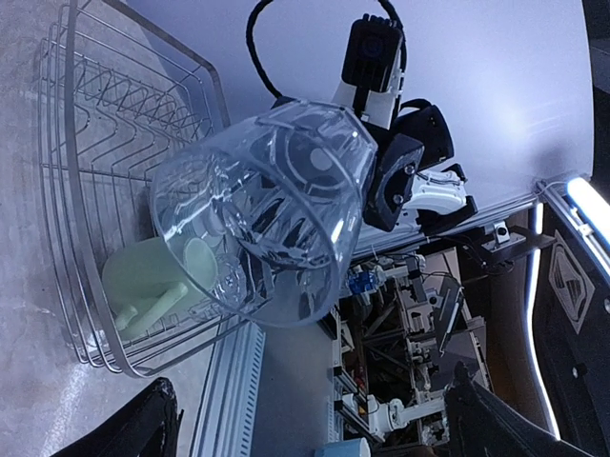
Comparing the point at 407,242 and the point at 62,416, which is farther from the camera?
the point at 407,242

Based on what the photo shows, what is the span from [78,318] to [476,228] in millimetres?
909

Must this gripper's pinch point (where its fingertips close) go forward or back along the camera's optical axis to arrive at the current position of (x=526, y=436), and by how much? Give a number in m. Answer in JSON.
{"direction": "back", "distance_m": 0.041}

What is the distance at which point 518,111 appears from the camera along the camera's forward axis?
2.137 ft

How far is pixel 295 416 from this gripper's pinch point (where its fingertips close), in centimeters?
63.4

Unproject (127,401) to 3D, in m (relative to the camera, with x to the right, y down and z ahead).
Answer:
(-0.192, 0.185, 0.295)

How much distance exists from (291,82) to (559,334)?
4.582 meters

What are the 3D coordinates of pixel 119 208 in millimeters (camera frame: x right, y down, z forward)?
(-234, -25, 380)

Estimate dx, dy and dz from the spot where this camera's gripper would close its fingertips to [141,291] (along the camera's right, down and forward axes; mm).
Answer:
(-152, 7, 187)

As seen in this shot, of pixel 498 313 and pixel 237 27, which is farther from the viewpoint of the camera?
pixel 498 313

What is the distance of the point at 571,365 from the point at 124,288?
4.599m

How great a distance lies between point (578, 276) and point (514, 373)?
191.5 cm

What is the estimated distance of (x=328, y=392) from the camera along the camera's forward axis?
0.832 meters

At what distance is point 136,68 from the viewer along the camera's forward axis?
0.477m

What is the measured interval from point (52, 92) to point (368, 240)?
0.781m

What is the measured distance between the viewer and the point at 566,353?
10.142 ft

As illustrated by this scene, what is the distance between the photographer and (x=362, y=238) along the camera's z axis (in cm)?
89.3

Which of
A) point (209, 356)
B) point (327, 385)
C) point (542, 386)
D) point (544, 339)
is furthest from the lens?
point (544, 339)

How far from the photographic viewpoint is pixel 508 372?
12.860ft

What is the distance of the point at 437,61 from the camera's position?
0.603 meters

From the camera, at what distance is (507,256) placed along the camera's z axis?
0.760 meters

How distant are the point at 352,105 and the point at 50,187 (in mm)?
312

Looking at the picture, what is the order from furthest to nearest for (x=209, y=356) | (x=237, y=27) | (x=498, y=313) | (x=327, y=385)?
(x=498, y=313) > (x=327, y=385) > (x=237, y=27) > (x=209, y=356)

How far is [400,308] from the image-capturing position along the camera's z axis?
3.730 metres

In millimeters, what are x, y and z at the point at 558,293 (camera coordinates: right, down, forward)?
(3023, 775, 3204)

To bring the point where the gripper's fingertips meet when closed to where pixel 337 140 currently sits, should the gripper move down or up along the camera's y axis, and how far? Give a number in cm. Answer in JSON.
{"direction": "up", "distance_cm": 8.8}

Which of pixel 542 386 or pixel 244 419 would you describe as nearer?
pixel 244 419
